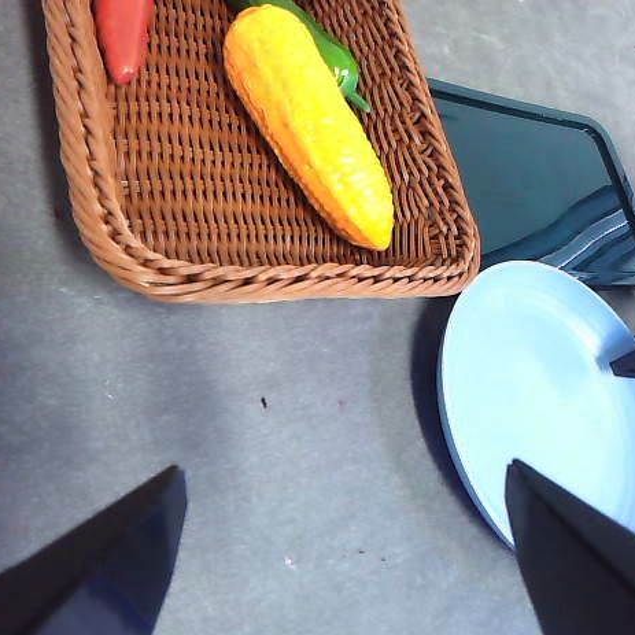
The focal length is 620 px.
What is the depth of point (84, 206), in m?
0.22
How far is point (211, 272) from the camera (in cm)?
23.3
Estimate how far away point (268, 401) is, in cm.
30.3
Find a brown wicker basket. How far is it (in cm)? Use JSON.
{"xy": [295, 280], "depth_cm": 26.0}
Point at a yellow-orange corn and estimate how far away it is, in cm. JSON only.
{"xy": [309, 117], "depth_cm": 31.0}
